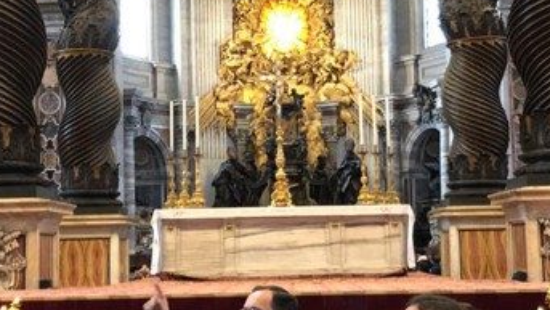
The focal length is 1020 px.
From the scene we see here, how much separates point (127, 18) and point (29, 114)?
21.2 m

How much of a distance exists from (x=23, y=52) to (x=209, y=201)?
1982cm

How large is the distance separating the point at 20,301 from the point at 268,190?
62.7 feet

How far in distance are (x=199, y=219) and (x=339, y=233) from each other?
4.48ft

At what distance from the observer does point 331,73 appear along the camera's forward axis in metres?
26.9

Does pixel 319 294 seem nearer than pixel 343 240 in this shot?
Yes

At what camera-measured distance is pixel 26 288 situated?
6.91 m

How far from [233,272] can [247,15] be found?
20.1m

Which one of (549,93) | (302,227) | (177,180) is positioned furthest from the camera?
(177,180)

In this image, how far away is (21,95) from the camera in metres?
7.08

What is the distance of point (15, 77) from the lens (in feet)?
23.2

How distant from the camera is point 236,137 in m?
27.8

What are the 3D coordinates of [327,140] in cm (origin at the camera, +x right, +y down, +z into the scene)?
(140, -38, 2708)

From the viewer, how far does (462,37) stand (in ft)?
36.3

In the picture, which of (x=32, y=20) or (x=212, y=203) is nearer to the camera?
(x=32, y=20)

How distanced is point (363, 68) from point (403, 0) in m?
2.15

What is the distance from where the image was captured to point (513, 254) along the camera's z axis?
7.37 m

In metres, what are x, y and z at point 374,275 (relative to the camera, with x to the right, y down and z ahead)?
(0.96, 1.16, 9.78)

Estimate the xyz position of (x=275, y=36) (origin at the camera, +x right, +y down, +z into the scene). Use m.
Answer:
(0.00, -3.33, 28.97)

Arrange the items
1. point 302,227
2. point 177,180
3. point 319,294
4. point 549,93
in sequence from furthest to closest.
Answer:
point 177,180 > point 302,227 > point 549,93 > point 319,294

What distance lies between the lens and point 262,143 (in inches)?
976

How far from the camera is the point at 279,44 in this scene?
2877 cm

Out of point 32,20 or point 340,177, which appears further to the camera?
point 340,177
